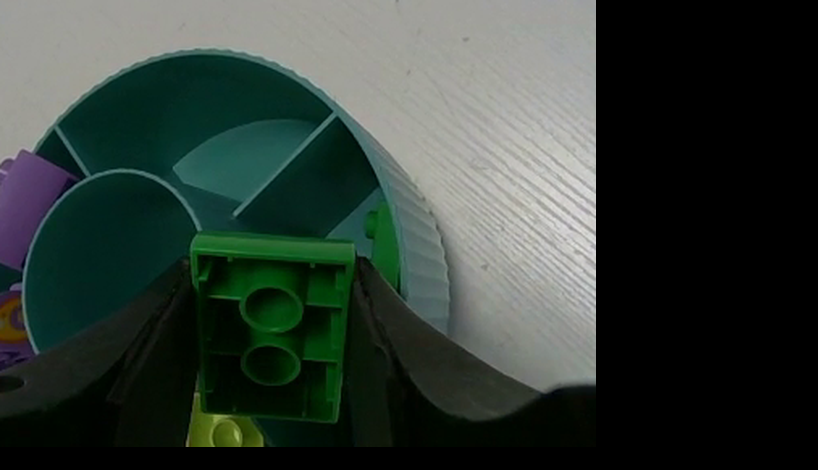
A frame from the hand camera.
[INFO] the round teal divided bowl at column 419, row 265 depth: 17.7 cm
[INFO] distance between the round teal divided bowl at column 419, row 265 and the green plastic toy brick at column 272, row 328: 5.9 cm
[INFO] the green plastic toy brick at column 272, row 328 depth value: 13.3 cm
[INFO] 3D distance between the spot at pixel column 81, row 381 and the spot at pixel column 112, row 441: 0.8 cm
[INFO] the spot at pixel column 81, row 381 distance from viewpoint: 7.8 cm
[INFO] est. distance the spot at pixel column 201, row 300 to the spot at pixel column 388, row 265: 6.5 cm
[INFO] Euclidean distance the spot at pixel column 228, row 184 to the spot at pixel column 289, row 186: 8.2 cm
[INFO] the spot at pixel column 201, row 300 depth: 13.2 cm
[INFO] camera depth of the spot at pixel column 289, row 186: 18.9 cm
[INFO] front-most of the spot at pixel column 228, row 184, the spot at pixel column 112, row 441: The spot at pixel column 112, row 441
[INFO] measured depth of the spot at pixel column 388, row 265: 17.9 cm
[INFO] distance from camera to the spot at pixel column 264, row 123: 25.7 cm
